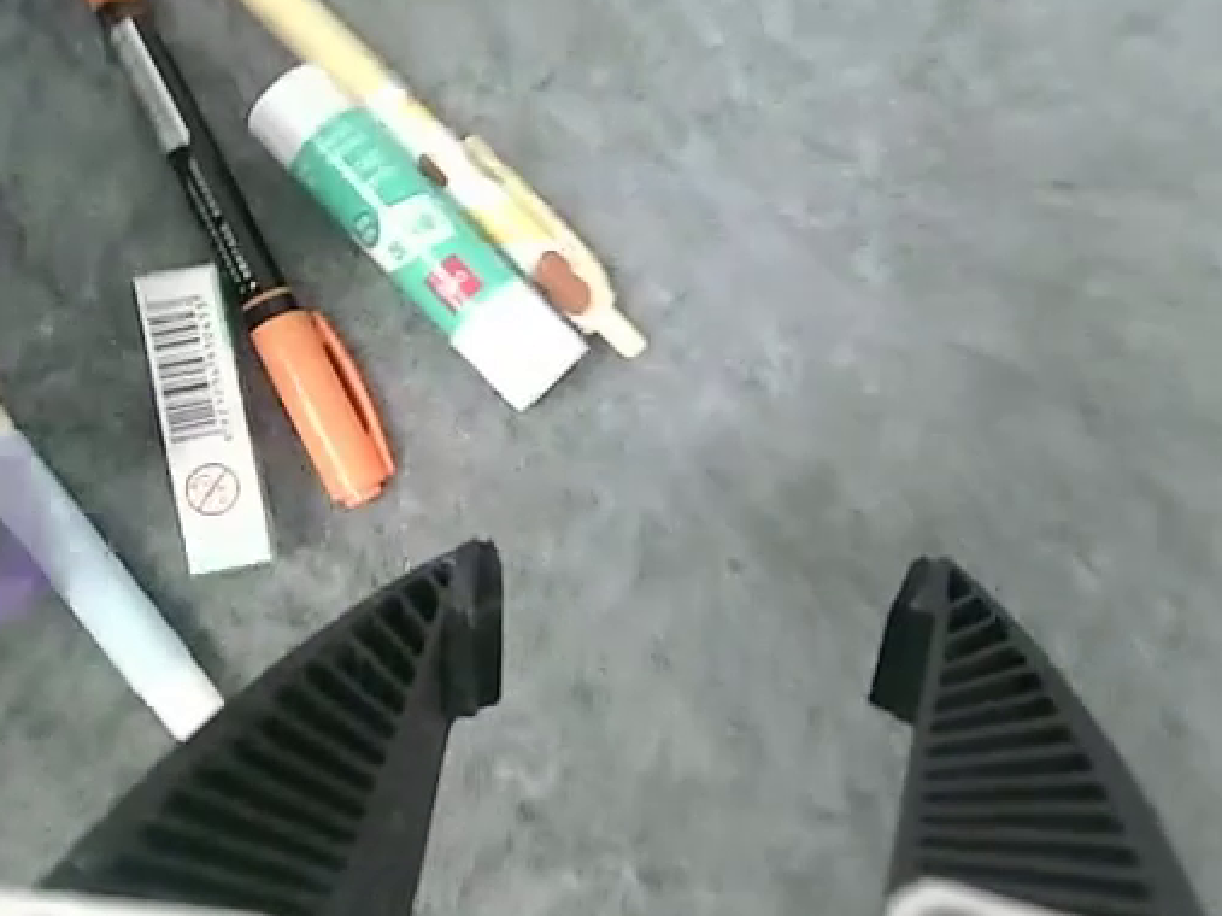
Length of the green glue stick? No need to be exact. 8 centimetres
I need the width of the green glue stick. No need to be exact. 2 centimetres
what is distance of the white tag at pixel 215,480 to the camera
No need to be exact. 21 centimetres
What is the distance between the camera and the yellow pen? No need to be exact. 23 centimetres
Tell me if the white tag at pixel 215,480 is wider than 3 centimetres. No
